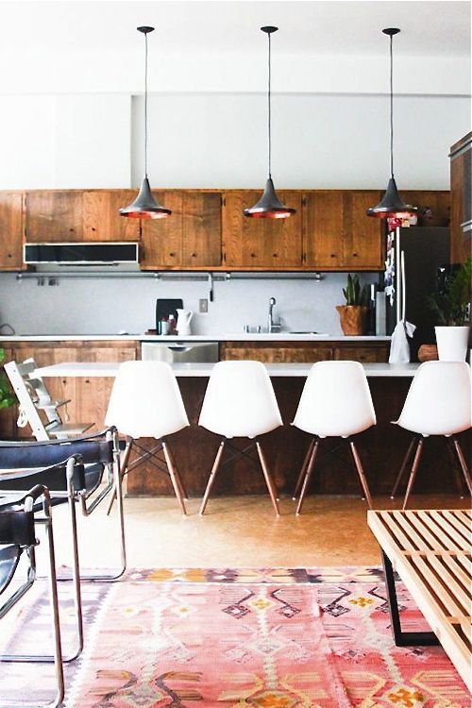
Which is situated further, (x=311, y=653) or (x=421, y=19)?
(x=421, y=19)

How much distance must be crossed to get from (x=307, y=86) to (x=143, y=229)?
197cm

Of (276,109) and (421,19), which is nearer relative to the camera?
(421,19)

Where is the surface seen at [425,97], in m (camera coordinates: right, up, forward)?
(1.66, 2.25, 7.30)

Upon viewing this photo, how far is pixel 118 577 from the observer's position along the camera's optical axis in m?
3.34

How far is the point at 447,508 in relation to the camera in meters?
4.49

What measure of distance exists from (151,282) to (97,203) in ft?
2.96

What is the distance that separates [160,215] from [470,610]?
4.18 metres

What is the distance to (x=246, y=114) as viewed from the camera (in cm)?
790

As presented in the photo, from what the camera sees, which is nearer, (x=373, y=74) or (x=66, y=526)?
(x=66, y=526)

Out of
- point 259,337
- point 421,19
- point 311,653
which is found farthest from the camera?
point 259,337

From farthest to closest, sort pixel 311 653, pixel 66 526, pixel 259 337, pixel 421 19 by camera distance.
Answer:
pixel 259 337
pixel 421 19
pixel 66 526
pixel 311 653

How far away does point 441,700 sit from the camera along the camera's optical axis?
224 centimetres

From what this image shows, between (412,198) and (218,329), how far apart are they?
2.15 metres

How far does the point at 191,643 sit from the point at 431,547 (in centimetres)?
84

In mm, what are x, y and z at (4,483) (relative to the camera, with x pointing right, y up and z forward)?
(-687, -385, 2463)

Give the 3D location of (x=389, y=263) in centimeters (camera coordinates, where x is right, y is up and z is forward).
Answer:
(134, 79, 728)

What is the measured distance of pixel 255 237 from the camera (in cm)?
755

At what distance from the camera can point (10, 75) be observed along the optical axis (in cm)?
657

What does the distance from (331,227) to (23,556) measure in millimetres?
4901

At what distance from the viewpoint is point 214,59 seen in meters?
6.53

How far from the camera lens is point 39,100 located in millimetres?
7758

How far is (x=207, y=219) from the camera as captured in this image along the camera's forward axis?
7.54 meters
